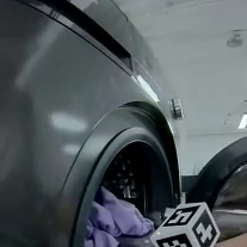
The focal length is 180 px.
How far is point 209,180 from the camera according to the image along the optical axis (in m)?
0.45

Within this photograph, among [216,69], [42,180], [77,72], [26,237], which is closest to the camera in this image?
[26,237]

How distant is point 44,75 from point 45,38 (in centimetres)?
3.3

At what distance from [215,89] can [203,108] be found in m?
0.91

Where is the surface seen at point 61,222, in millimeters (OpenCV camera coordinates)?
(-48, 73, 119)

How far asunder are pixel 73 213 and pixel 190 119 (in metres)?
5.94

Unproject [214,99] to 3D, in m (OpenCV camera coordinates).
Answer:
(2.090, -0.650, 4.265)

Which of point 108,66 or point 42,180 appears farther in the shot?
point 108,66

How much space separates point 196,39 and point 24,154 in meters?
3.06

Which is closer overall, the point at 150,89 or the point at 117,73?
the point at 117,73

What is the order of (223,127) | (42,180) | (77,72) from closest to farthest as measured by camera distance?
(42,180), (77,72), (223,127)

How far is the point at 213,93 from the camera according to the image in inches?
158.62

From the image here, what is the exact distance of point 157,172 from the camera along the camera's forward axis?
0.39 meters

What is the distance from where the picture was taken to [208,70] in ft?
10.94

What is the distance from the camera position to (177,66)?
3.32 metres

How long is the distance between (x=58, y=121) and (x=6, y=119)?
0.138 feet

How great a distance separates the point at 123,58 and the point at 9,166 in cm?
20.3

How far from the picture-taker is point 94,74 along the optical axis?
18.8 centimetres

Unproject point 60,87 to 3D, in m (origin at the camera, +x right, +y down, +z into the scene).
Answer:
(-0.049, -0.030, 0.148)

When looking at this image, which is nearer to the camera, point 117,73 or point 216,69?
point 117,73

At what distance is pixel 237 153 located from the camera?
1.402 feet

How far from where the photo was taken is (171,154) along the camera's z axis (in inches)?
16.82

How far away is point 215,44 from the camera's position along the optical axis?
270.1 cm
